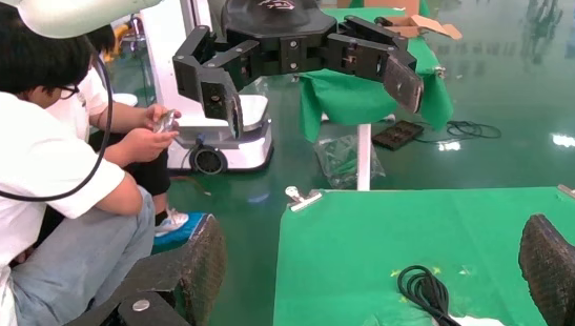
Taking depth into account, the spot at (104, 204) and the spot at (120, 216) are 3 in apart.
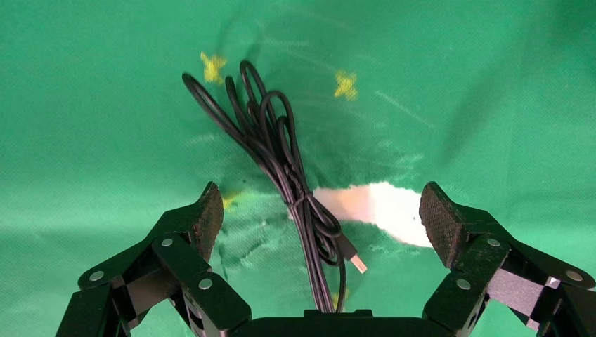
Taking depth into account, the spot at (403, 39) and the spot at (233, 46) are 3 in apart.
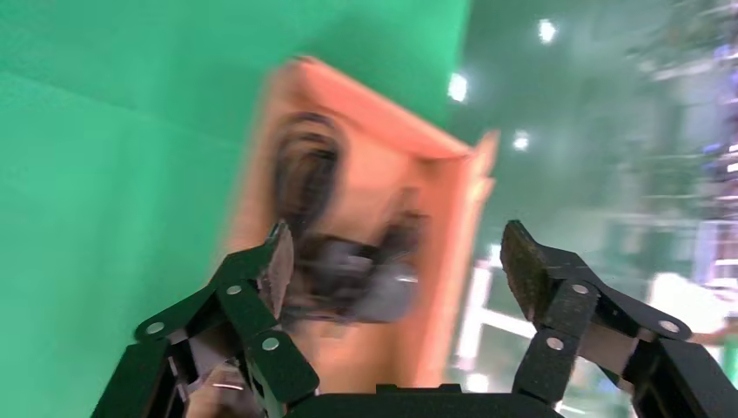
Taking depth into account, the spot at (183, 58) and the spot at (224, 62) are 1 in apart.
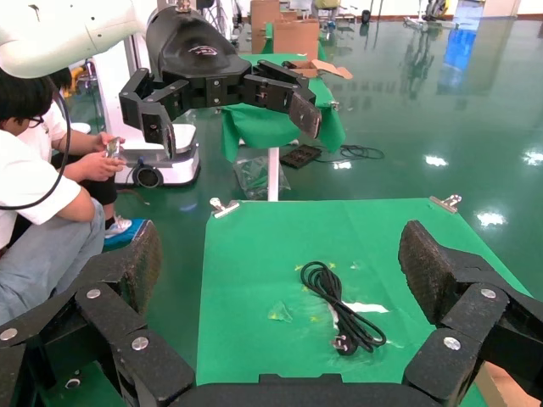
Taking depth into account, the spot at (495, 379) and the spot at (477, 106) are 112 in apart.
